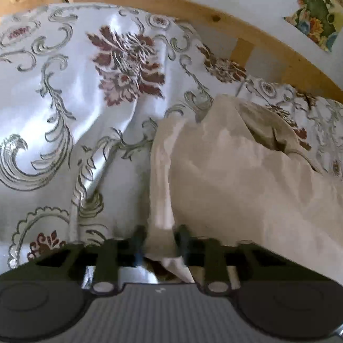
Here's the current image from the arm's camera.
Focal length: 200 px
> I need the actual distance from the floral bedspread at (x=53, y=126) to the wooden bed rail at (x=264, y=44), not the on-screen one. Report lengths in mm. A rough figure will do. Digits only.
579
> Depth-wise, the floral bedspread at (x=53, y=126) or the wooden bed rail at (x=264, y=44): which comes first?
floral bedspread
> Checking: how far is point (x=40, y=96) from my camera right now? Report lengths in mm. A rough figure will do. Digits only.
165
